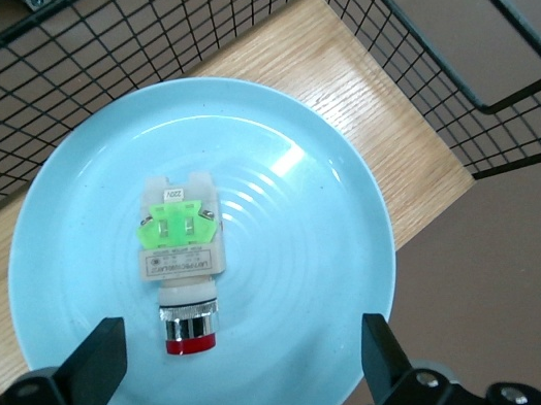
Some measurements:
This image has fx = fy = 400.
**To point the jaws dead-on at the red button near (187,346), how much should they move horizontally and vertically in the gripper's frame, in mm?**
left 29 mm and down 20 mm

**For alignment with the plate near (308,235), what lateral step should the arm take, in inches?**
right 1.2 in

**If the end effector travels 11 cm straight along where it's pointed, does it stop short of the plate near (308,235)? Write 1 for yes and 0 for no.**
0

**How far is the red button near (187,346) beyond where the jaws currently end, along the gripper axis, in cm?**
roughly 1.9 cm

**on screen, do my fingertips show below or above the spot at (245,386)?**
above

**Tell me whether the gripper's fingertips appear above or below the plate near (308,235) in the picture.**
below

